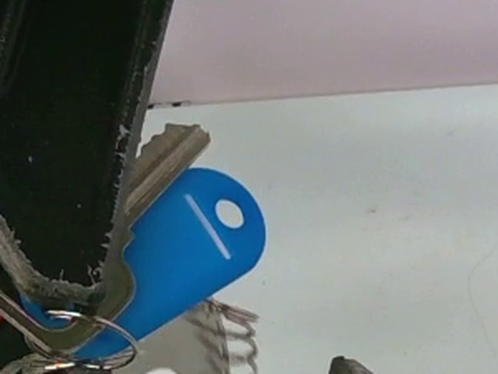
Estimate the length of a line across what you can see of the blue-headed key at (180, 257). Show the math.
Actual span ~ 4.2 cm
Edge pixels: (81, 357), (247, 191)
Span in the image = sqrt((247 - 81)**2 + (357 - 191)**2) = 235 px
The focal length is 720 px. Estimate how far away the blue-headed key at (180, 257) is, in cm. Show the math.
Distance = focal length * actual span / span in the image = 720 * 4.2 / 235 = 12.9 cm
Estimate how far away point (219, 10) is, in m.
0.739
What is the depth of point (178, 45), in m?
0.773
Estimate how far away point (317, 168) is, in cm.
66.3
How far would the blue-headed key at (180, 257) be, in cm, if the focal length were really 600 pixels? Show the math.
Distance = focal length * actual span / span in the image = 600 * 4.2 / 235 = 10.7 cm
